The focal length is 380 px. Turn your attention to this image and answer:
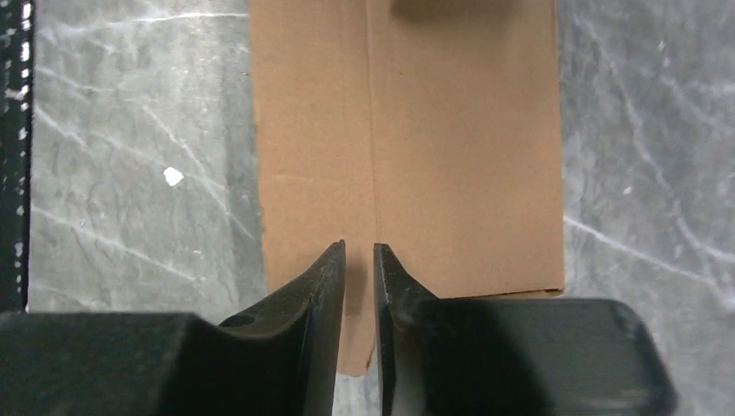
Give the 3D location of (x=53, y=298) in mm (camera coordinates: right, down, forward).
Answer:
(-176, 51, 203)

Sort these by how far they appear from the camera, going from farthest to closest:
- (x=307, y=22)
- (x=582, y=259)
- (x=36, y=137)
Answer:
1. (x=582, y=259)
2. (x=36, y=137)
3. (x=307, y=22)

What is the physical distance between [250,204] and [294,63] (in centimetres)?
8.7

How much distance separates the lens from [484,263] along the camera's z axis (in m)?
0.177

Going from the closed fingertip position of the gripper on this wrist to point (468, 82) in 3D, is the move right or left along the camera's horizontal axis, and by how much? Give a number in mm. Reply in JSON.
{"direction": "right", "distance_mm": 49}

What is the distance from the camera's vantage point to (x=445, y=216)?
6.81 inches

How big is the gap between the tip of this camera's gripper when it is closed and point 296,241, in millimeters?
33

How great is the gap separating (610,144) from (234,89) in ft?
0.752

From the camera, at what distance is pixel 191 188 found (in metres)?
0.208

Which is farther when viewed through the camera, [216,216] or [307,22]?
[216,216]

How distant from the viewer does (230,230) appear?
0.695 feet

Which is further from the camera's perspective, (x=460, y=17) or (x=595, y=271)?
(x=595, y=271)

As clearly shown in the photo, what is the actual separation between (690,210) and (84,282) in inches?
14.55

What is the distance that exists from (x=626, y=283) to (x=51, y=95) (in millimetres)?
355

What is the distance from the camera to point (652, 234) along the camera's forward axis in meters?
0.240

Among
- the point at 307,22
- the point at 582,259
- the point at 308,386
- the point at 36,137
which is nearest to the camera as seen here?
the point at 308,386

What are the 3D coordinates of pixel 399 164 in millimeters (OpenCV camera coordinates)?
(11, -19, 169)

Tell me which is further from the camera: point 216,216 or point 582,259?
point 582,259

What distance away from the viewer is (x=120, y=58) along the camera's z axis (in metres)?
0.201

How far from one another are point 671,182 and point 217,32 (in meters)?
0.292

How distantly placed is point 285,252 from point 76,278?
0.433 feet

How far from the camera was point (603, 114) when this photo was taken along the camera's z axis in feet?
0.764

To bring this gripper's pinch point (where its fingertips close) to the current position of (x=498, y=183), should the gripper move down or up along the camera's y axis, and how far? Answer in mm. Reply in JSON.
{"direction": "up", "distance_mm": 29}

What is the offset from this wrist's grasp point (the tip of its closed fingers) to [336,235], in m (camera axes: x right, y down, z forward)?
(-0.011, -0.006, 0.018)

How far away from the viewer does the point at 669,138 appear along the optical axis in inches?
9.39

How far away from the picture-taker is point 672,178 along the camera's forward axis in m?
0.240

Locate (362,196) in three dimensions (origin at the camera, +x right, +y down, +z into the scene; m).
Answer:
(-0.005, -0.004, 0.168)
